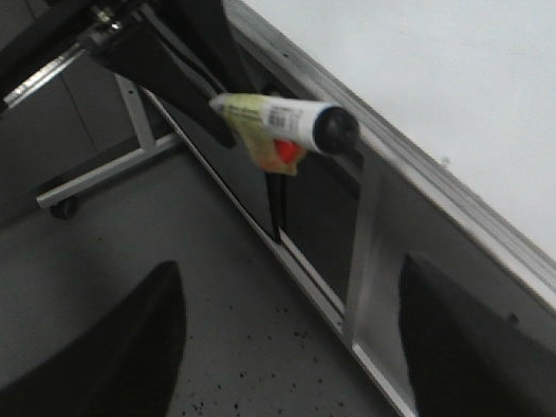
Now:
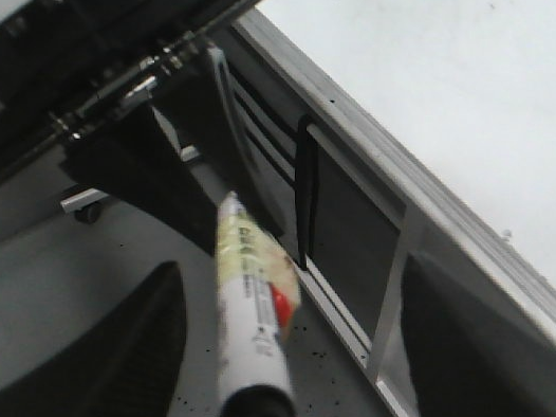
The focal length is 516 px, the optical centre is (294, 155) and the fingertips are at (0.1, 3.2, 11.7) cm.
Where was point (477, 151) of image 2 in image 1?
[416, 89]
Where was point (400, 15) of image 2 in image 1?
out of view
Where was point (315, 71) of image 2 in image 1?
[268, 29]
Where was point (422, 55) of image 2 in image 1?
[364, 4]
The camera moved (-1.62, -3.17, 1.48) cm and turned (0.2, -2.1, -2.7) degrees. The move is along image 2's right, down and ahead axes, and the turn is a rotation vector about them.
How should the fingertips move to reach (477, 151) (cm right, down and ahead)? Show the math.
Same point in image 1: (416, 89)
Lens distortion: small
Corrected for the turn = (416, 89) rotated by (-0.2, 2.1, 2.7) degrees = (439, 97)
Parallax in y = 97 - 151 = -54 px
Pixels from centre = 97 - 155 = -58 px
Depth = (focal length * move down - pixels from centre * move ahead) / parallax = (516 * (-3.17) - (-58) * 1.48) / (-54) = (-1635.72 - (-85.84)) / (-54) = -1549.88 / (-54) = 28.7 cm
Right of the camera = (x - centre x) * depth / focal length = (477 - 294) * 28.7 / 516 = 10.2 cm
Down from the camera = (y - centre y) * depth / focal length = (151 - 155) * 28.7 / 516 = -0.2 cm
Offset = (right, down, depth) - fingertips = (10.2, -0.2, 28.7) - (0.1, 3.2, 11.7) = (10.1, -3.4, 17.0) cm
Between the fingers? no
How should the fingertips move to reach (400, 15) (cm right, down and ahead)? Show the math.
Same point in image 1: out of view, so can't triangulate
Estimated depth ~ 32.6 cm
Right of the camera = (x - centre x) * depth / focal length = (400 - 294) * 32.6 / 516 = 6.7 cm
Down from the camera = (y - centre y) * depth / focal length = (15 - 155) * 32.6 / 516 = -8.8 cm
Offset = (right, down, depth) - fingertips = (6.7, -8.8, 32.6) - (0.1, 3.2, 11.7) = (6.6, -12.0, 20.9) cm
Between the fingers? no
